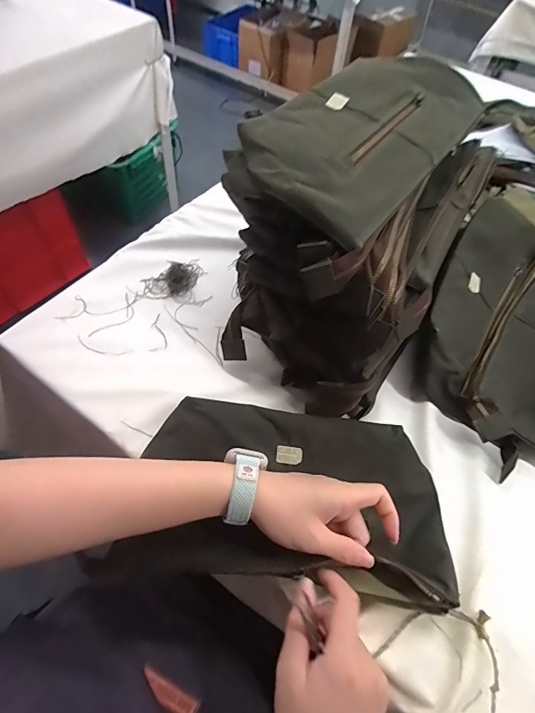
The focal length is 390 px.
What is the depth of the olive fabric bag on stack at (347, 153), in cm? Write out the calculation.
Edge pixels: (441, 61), (297, 213)
True span ≈ 22.6 cm
Apparent span = √((441 − 297)² + (213 − 61)²) = 209 px
Distance = focal length × true span / apparent span = 390 × 22.6 / 209 = 42.2 cm
